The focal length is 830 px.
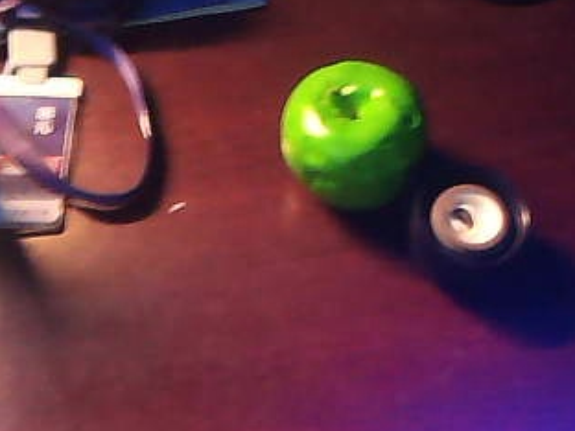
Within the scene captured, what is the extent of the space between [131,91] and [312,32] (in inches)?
4.95

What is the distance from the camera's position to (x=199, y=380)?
1.438 ft

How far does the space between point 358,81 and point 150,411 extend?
0.657 feet

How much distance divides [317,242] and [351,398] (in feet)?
0.302

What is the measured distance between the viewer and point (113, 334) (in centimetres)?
45.1

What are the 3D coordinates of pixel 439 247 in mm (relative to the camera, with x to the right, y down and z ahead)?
(79, 17, 429)

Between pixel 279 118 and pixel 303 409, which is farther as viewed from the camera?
pixel 279 118

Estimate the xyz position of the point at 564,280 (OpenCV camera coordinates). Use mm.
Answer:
(156, 37, 463)

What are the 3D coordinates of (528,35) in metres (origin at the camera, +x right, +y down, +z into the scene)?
(0.164, -0.123, 0.555)

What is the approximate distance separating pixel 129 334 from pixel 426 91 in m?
0.236

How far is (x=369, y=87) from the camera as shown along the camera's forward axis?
445 millimetres

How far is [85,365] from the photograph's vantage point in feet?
1.454

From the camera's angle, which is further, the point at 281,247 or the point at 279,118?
the point at 279,118

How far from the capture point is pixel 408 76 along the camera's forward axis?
537 mm

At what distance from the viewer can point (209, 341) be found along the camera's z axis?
0.448 m

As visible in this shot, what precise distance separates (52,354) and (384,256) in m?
0.182

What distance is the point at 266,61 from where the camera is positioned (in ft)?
1.786

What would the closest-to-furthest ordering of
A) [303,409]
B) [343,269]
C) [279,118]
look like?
[303,409] → [343,269] → [279,118]

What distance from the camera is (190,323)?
454 mm

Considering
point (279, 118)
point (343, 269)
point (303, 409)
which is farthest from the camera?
point (279, 118)

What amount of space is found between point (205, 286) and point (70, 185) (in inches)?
3.82

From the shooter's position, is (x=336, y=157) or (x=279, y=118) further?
(x=279, y=118)

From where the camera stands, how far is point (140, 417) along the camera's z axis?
429 mm
